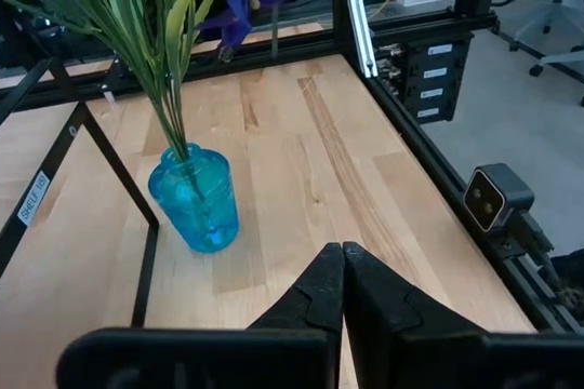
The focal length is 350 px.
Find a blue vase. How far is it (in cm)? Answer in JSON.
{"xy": [190, 185], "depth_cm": 28.8}
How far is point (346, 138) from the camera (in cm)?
45.0
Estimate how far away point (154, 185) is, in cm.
29.6
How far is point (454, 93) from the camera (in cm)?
72.1
